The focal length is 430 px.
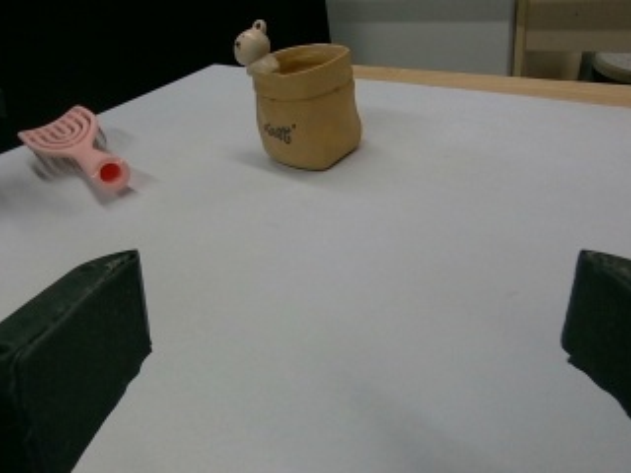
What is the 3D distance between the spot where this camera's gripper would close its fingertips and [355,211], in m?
0.170

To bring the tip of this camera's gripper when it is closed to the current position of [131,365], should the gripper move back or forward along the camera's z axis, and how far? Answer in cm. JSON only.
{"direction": "back", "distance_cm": 2.8}

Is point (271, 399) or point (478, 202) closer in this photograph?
point (271, 399)

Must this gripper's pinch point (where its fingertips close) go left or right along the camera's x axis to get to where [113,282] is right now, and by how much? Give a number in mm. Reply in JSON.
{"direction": "left", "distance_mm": 46}

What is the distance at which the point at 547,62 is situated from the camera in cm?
146.7

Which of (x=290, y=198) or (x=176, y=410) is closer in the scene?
(x=176, y=410)

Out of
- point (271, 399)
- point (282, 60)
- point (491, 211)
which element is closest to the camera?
point (271, 399)

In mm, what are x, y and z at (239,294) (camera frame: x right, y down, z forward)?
(-42, 32, 237)

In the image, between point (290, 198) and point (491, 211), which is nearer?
point (491, 211)

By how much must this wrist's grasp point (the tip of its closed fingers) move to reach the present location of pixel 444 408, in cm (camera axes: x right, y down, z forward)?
(4.0, 5.9, 5.0)

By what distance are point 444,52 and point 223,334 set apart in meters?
1.465

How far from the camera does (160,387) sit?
19.6 cm

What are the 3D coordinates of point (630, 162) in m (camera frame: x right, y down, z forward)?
(0.195, -0.046, 0.265)

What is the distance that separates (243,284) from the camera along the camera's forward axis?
9.58 inches

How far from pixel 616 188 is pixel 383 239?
13.8 centimetres

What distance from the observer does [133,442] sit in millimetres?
176

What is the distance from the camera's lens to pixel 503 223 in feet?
0.793

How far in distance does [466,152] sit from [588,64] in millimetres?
1800

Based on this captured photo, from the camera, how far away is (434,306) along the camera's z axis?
7.98 inches

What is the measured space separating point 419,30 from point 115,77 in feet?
3.211

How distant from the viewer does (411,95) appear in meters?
0.422

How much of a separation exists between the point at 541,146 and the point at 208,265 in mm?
241

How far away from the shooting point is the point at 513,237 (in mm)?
230

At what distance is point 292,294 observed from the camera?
0.229 meters

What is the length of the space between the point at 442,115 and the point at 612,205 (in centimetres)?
17.2

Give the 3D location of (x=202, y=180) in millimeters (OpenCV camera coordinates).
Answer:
(-96, -48, 363)

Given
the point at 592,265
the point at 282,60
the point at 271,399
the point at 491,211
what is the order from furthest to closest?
1. the point at 282,60
2. the point at 491,211
3. the point at 271,399
4. the point at 592,265
